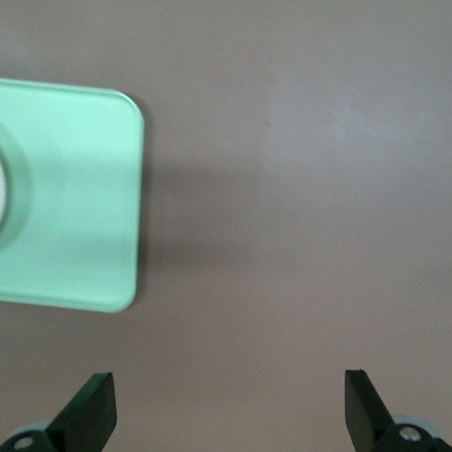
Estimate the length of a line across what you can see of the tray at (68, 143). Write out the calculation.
Physical span ≈ 26.9 cm
Opposite edges: (27, 302), (38, 83)
Span in pixels = √((38 − 27)² + (302 − 83)²) = 219 px
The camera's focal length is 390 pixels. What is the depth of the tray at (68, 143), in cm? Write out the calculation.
Depth = focal length × physical span ÷ span in pixels = 390 × 26.9 ÷ 219 = 47.9 cm
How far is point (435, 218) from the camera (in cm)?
46.9
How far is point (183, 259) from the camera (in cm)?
48.5
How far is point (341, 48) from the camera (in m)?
0.43
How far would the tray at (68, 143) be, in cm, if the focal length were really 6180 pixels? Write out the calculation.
Depth = focal length × physical span ÷ span in pixels = 6180 × 26.9 ÷ 219 = 759.1 cm
